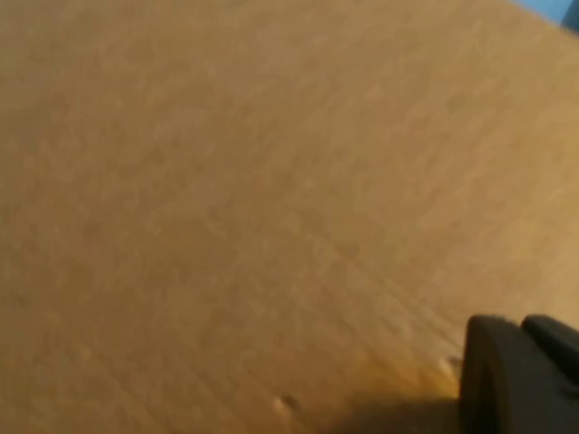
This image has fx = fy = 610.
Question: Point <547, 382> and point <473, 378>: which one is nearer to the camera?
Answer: point <547, 382>

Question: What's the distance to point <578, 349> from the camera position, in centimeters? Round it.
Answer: 10

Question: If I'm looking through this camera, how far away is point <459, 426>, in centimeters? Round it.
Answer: 12

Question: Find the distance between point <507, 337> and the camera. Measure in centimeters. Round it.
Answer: 10

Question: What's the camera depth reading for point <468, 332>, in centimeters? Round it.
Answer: 12

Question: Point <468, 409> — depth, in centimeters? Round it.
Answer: 11

